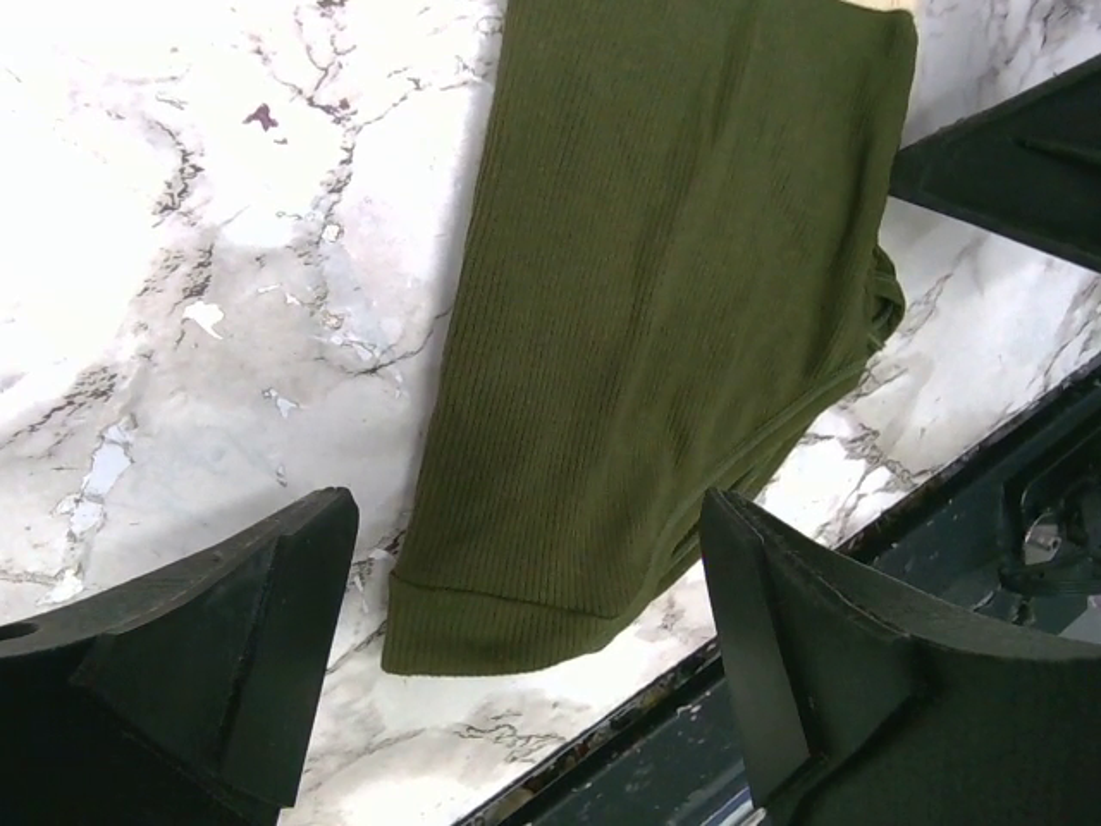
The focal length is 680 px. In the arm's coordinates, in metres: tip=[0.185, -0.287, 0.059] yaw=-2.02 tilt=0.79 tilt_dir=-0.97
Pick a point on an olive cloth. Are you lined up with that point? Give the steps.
Olive cloth: pixel (678, 288)
Going straight down, the gripper lands at: (465, 462)
Offset right in the image: about 0.066 m
Offset up in the image: about 0.046 m
Image right, in the arm's axes = (cos(yaw), sin(yaw)) = (cos(-2.02), sin(-2.02)) = (-0.434, -0.901)
Image up, in the arm's axes = (-sin(yaw), cos(yaw)) = (0.901, -0.434)
Move = offset right * image right + offset up * image up = 0.066 * (-0.434, -0.901) + 0.046 * (0.901, -0.434) = (0.013, -0.079) m
New position = tip + move = (0.185, -0.287) + (0.013, -0.079) = (0.198, -0.366) m
Length of the move = sqrt(0.013^2 + (-0.079)^2) = 0.080 m
Lined up (within 0.02 m)? 0.080 >= 0.02, so no
